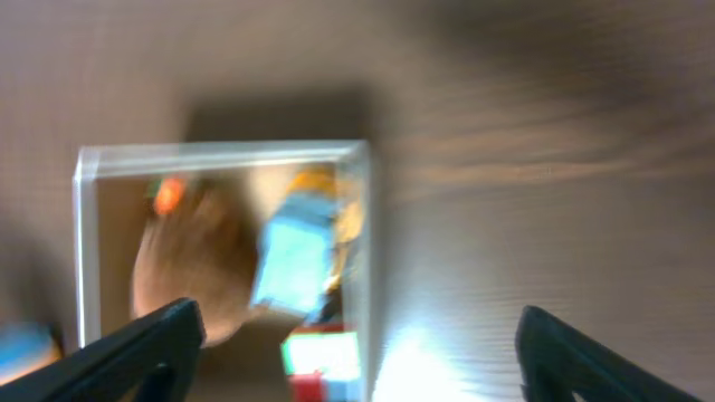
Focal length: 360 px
Depth to the brown furry toy @ (197, 257), please. [cm]
Answer:
Around 26 centimeters.
Sideways move to line up with the brown furry toy @ (197, 257), please. [cm]
Answer:
Left by 11 centimeters.
